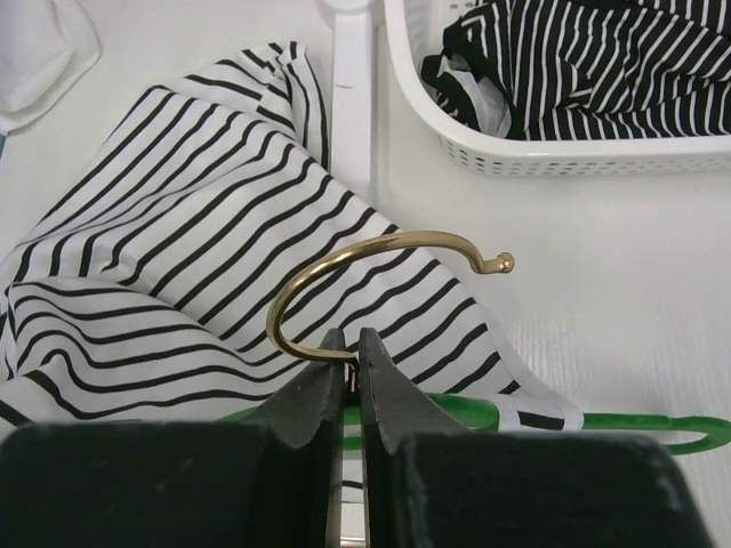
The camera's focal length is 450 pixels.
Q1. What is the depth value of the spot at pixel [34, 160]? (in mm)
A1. 374 millimetres

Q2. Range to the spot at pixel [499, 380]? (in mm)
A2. 256 millimetres

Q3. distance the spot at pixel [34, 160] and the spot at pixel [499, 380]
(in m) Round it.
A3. 0.41 metres

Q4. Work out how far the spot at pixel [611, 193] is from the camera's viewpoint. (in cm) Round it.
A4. 31 centimetres

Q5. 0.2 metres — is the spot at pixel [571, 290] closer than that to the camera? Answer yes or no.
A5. no

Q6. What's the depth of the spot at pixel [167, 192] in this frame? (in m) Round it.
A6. 0.33 metres

